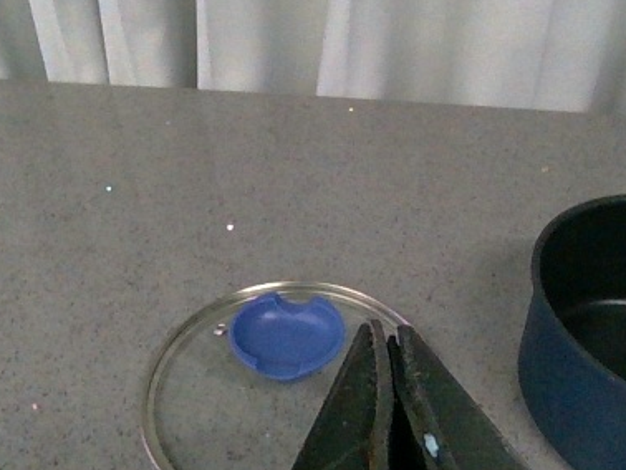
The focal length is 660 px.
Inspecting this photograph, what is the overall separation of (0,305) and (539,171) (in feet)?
1.424

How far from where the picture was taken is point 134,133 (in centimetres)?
63.3

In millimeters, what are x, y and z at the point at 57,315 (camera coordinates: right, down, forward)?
(-166, 52, 433)

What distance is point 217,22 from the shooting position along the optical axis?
0.644 metres

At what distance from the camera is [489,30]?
618 millimetres

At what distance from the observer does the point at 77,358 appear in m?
0.401

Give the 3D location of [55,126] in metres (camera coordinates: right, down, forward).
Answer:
(-0.253, -0.107, 0.649)

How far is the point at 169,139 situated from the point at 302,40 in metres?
0.172

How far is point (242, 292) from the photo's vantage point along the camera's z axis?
0.437 m

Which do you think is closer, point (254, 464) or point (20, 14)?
point (254, 464)

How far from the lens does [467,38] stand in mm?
634

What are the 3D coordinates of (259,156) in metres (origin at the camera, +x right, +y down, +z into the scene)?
(-0.048, -0.071, 0.594)

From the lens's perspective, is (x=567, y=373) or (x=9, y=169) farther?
(x=9, y=169)

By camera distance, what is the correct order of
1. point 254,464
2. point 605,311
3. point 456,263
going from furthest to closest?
point 456,263 > point 605,311 > point 254,464

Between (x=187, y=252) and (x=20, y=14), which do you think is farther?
(x=20, y=14)

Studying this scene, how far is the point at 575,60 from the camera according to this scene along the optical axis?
626 millimetres

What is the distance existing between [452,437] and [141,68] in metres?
0.682

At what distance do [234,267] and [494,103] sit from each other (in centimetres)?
34.7

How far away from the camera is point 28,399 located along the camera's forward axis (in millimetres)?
376

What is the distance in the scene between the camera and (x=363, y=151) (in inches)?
23.61

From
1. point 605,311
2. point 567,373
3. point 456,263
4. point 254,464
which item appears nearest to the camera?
point 567,373

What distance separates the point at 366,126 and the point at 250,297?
0.267 metres

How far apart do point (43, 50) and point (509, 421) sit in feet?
1.950
